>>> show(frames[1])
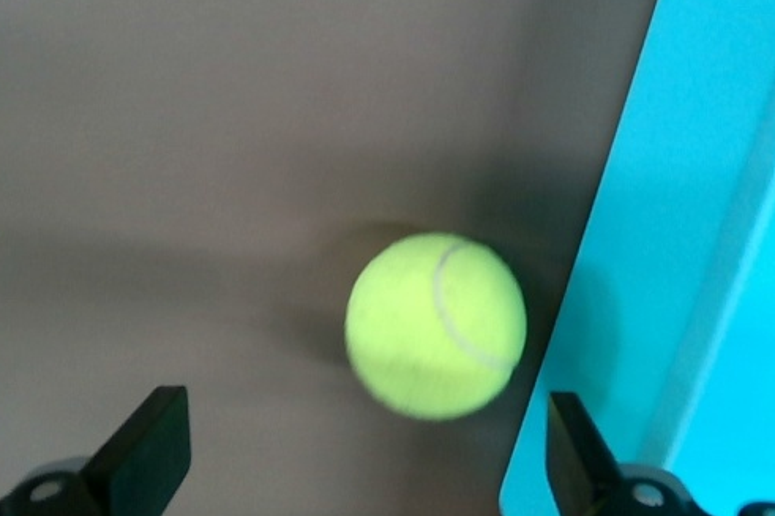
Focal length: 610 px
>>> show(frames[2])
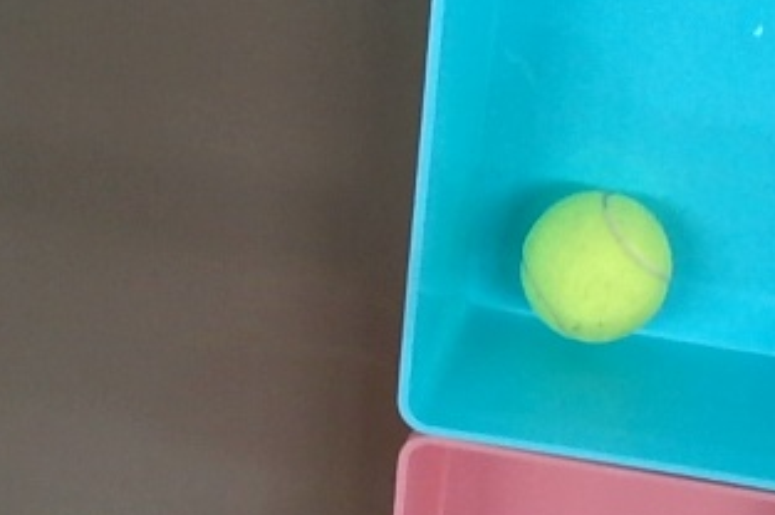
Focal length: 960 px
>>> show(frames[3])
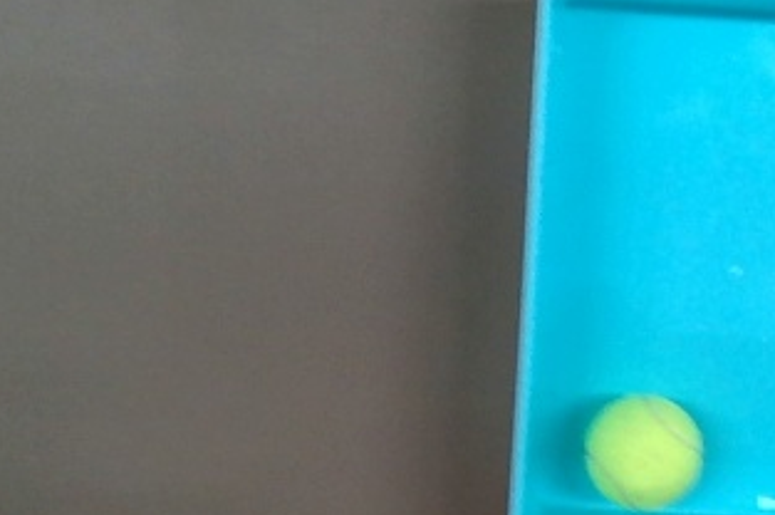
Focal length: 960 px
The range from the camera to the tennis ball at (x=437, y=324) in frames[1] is 21.5 centimeters.
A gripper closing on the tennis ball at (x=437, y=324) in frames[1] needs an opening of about 6.9 centimeters.
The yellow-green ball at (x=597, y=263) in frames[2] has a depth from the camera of 39.4 centimeters.
